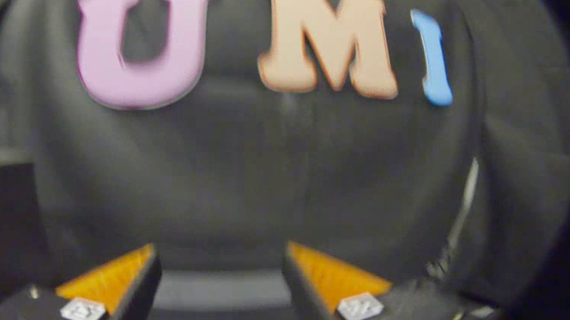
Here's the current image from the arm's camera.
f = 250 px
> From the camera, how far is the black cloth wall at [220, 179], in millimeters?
457 mm or so.
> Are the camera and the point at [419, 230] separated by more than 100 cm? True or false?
false
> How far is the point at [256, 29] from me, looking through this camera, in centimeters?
The point at [256, 29] sits about 43.4 cm away.
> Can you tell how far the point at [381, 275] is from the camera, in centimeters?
Estimated at 64.5 cm.
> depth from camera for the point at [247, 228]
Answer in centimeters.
I'd estimate 49.0 cm.
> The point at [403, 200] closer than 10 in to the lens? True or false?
false
